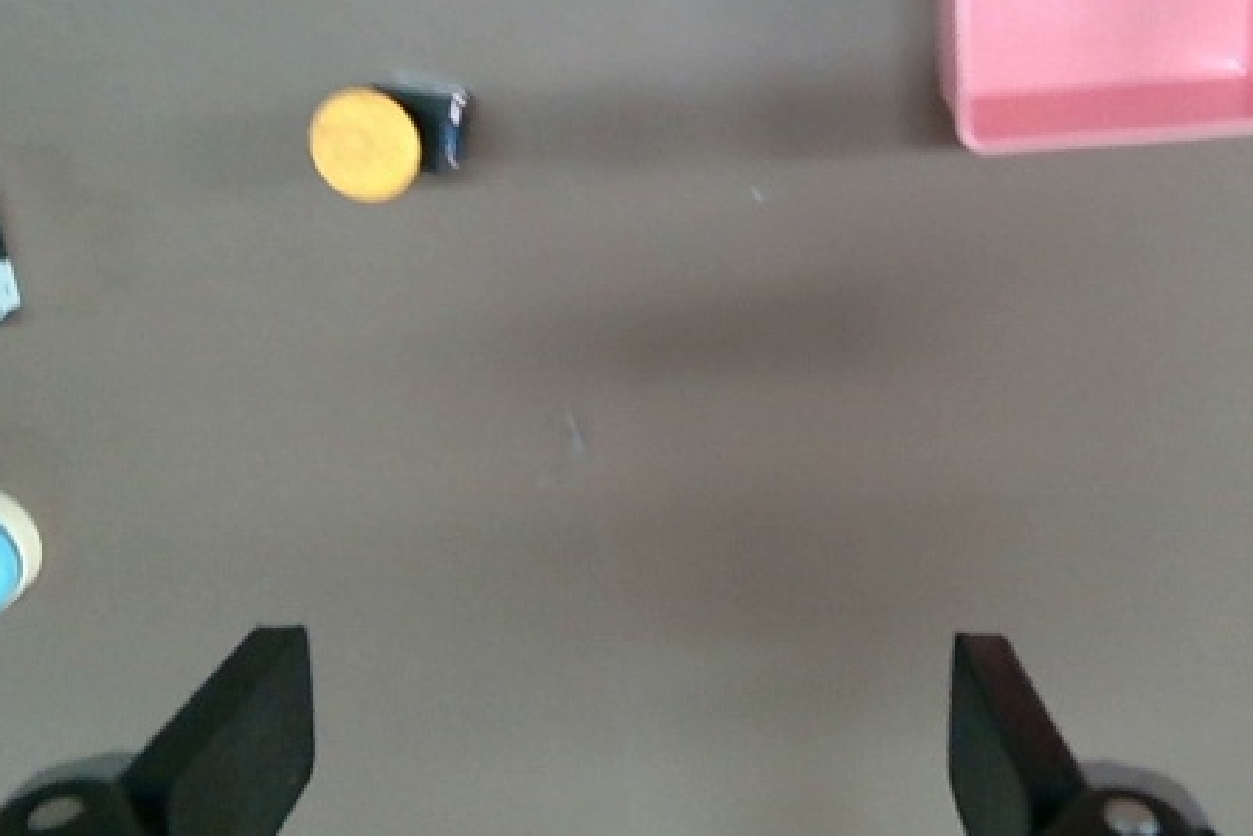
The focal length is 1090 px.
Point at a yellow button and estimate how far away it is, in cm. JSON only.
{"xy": [364, 136], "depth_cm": 38.0}
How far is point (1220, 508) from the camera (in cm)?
51.6
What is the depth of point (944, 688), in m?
0.546
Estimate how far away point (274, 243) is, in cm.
47.6
